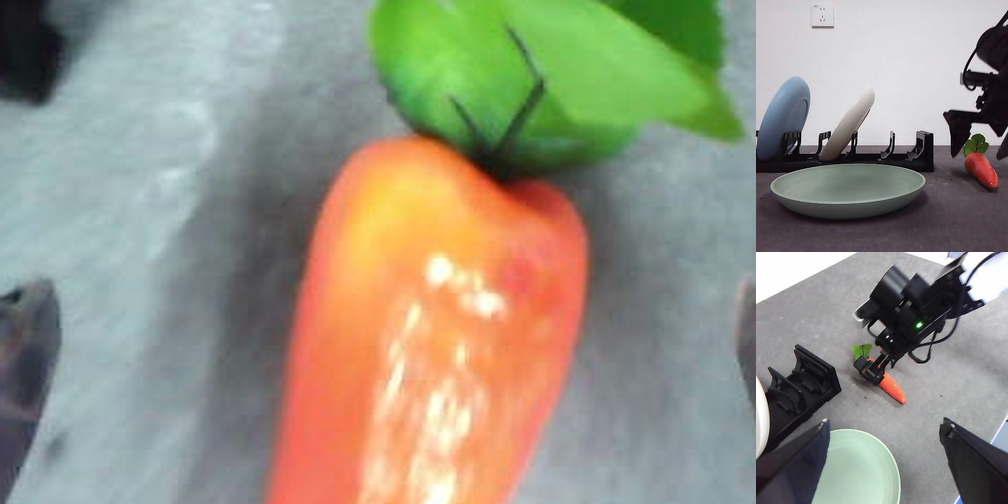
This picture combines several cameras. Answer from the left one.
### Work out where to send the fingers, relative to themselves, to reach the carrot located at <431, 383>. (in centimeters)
right: 0.4, down: 0.7, back: 0.8

